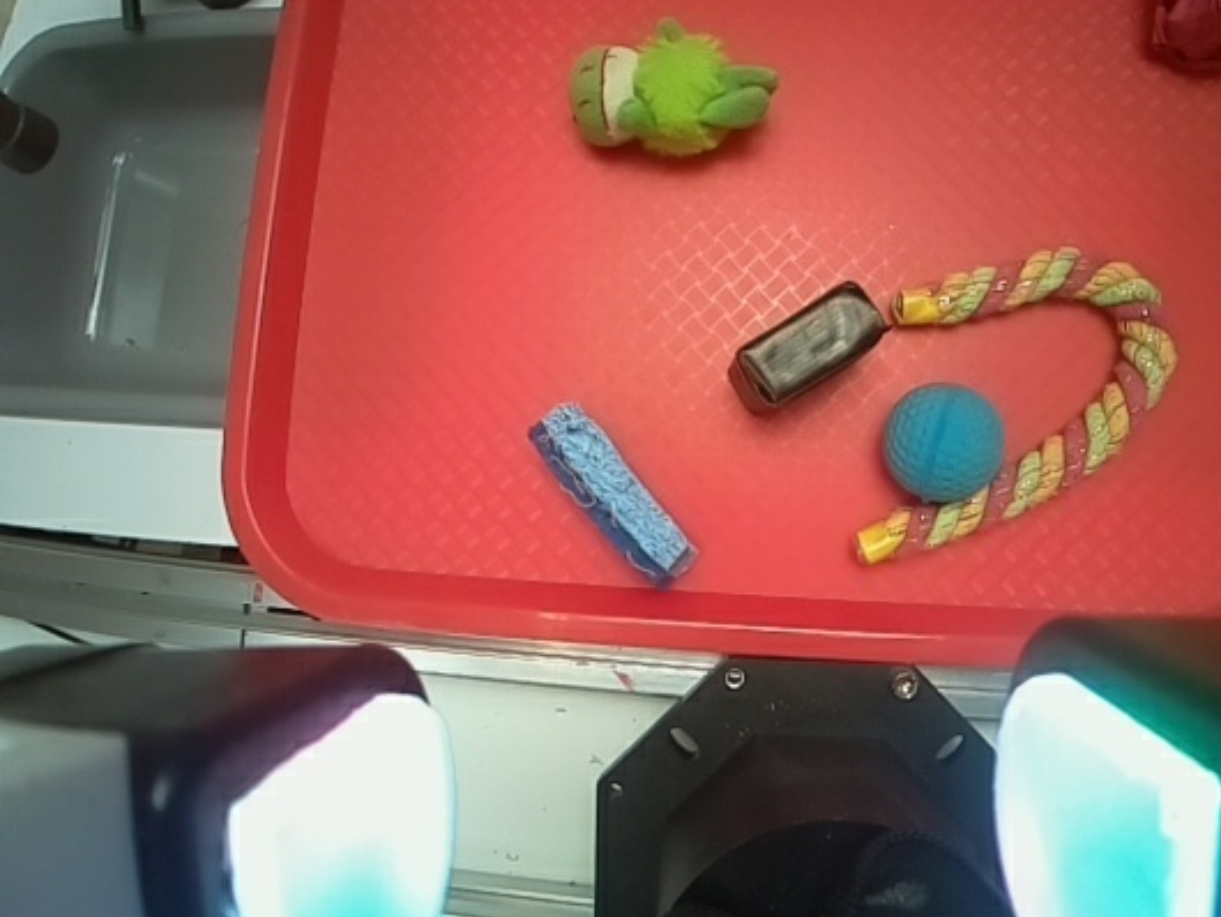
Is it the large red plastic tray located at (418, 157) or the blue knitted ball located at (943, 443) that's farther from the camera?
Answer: The large red plastic tray.
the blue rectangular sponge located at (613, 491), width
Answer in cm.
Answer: 2.1 centimetres.
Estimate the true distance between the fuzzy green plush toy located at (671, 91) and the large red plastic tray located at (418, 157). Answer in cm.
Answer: 11.0 centimetres.
